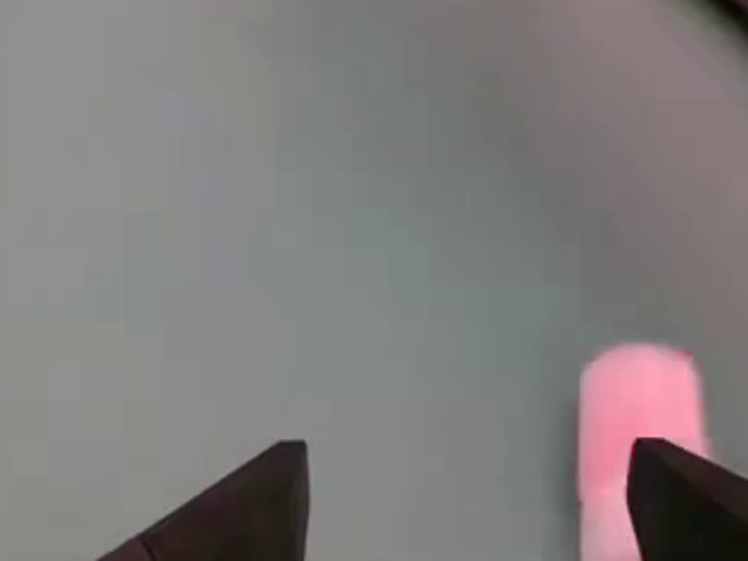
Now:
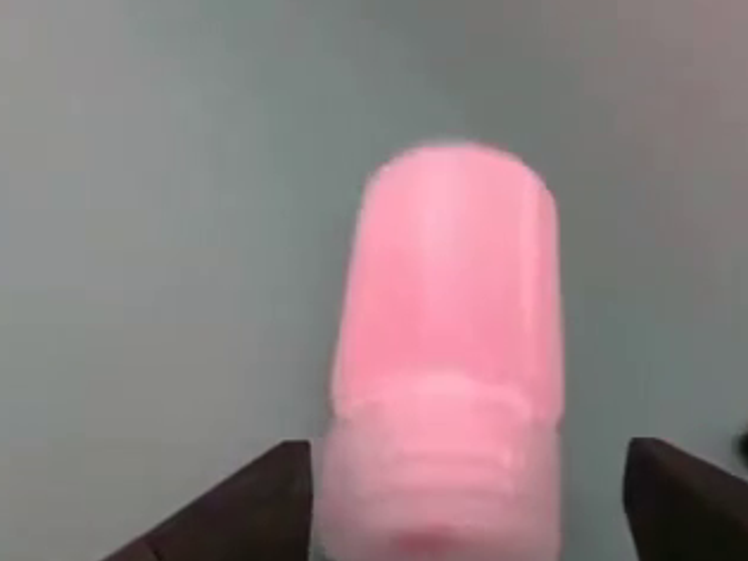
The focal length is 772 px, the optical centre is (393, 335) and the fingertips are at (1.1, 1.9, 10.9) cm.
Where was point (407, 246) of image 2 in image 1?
[617, 410]
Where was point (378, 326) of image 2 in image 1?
[602, 456]
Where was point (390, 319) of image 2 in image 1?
[610, 452]
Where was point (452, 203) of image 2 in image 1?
[645, 385]
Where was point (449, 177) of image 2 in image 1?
[641, 365]
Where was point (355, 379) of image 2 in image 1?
[590, 483]
